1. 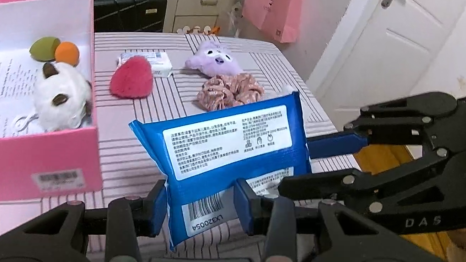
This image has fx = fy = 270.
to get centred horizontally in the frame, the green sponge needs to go right.
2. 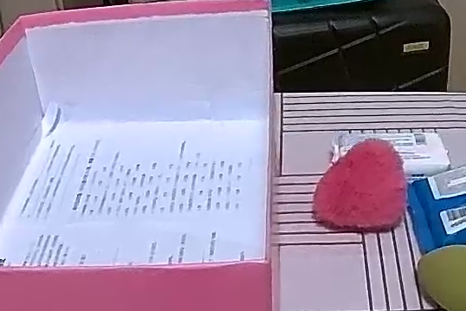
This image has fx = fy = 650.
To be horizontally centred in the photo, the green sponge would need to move left.
